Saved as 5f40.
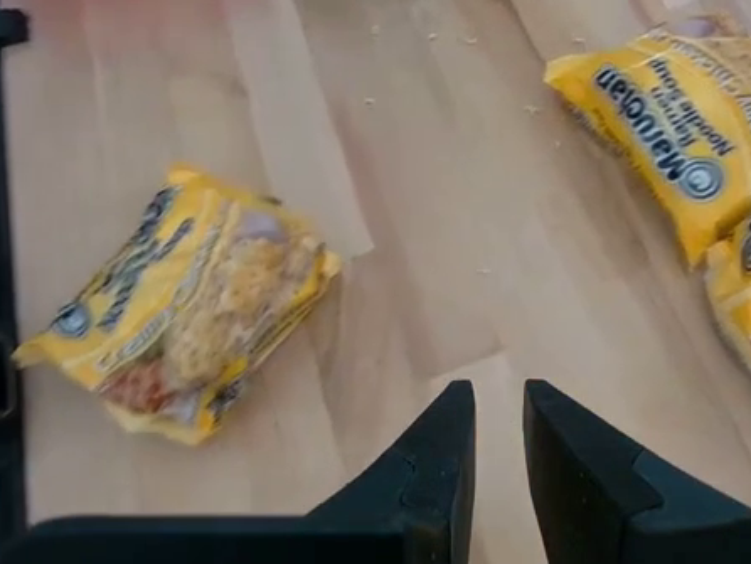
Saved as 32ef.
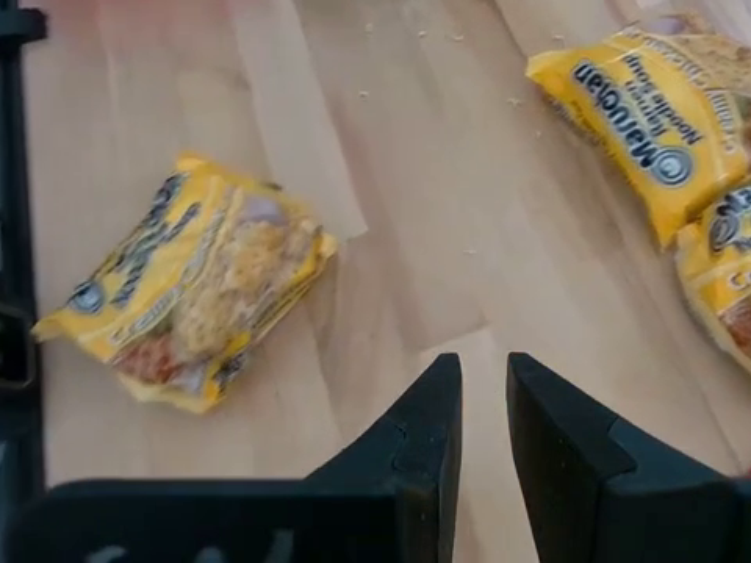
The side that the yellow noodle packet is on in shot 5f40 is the left.
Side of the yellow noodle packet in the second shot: left.
